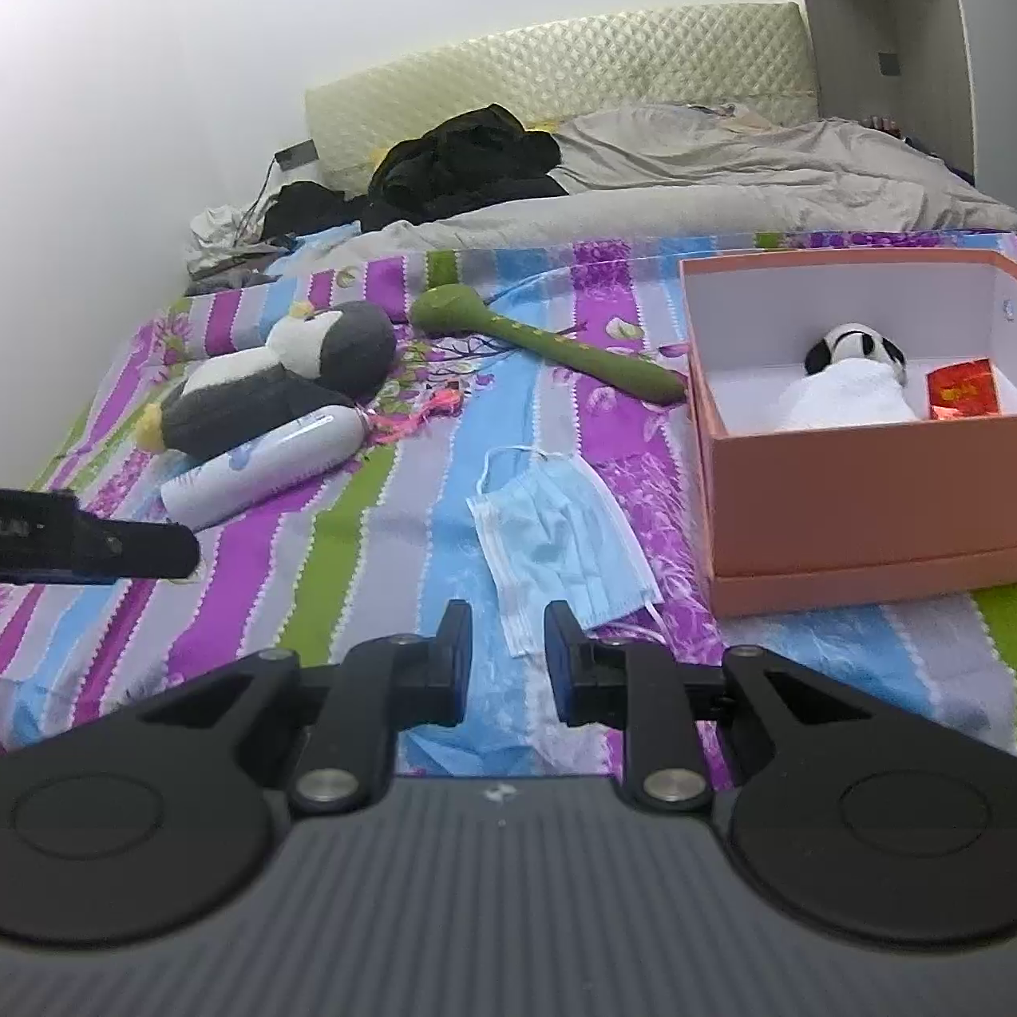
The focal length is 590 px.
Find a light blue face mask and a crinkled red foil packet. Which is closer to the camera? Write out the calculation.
Light blue face mask: pixel (557, 536), depth ≈ 38.9 cm
Crinkled red foil packet: pixel (961, 391), depth ≈ 31.7 cm
Compare the depths: 31.7 < 38.9
Closer: crinkled red foil packet
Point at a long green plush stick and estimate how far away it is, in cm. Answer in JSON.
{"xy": [446, 309], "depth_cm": 75.6}
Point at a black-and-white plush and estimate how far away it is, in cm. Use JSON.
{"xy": [845, 341], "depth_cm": 43.4}
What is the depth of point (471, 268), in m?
0.833
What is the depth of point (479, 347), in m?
0.706
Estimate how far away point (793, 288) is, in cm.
48.1
